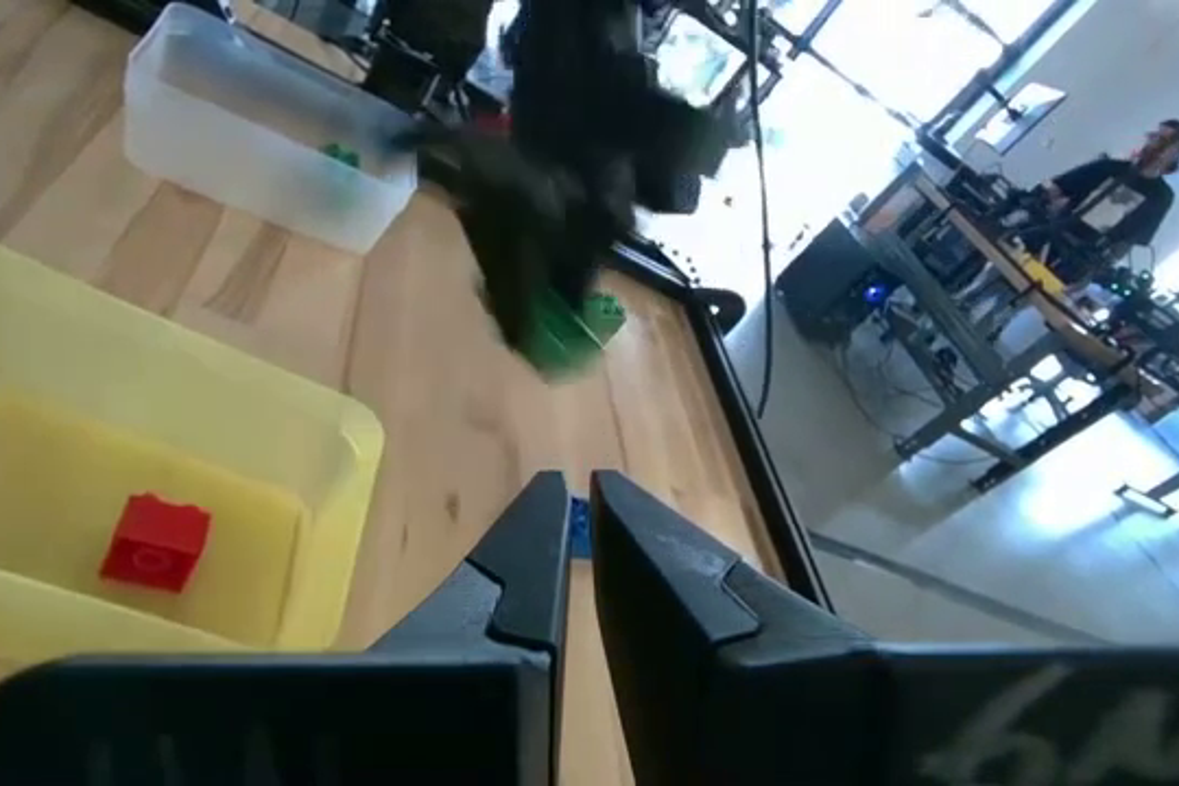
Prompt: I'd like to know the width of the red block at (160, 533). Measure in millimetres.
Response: The width of the red block at (160, 533) is 31 mm.

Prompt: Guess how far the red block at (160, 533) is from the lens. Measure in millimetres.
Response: From the lens, the red block at (160, 533) is about 270 mm away.

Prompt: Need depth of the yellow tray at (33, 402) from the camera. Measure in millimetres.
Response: The depth of the yellow tray at (33, 402) is 308 mm.

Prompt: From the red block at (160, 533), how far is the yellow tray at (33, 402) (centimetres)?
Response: In the real scene, the red block at (160, 533) and the yellow tray at (33, 402) are separated by 9.7 cm, point to point.

